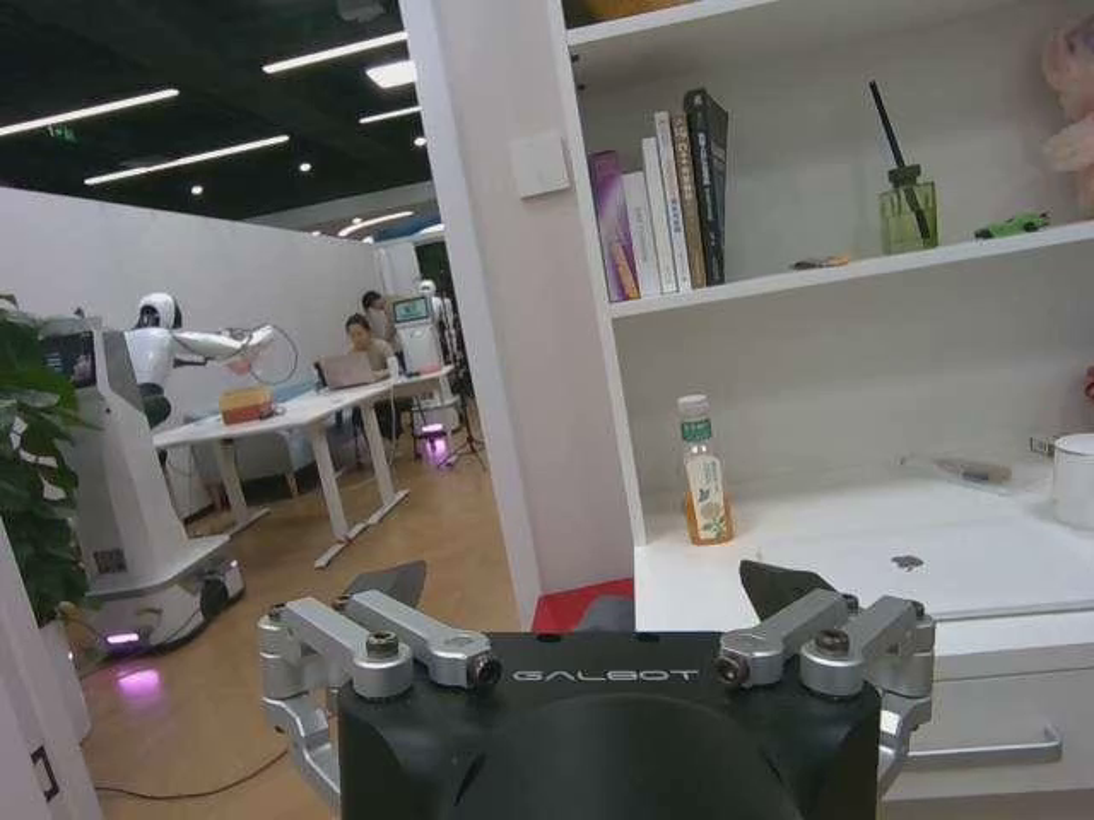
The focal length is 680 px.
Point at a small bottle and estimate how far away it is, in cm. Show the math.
Position in the image: (705, 503)
Endpoints: (688, 397), (713, 544)
Span in the image = sqrt((713 - 688)^2 + (544 - 397)^2) = 149 px
Real span ≈ 20.3 cm
Distance from the camera = focal length * real span / span in the image = 680 * 20.3 / 149 = 92.6 cm
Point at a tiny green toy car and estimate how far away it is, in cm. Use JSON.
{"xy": [1028, 222], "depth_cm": 86.4}
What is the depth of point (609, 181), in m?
0.917
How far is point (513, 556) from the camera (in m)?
1.228
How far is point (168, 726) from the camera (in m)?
2.097
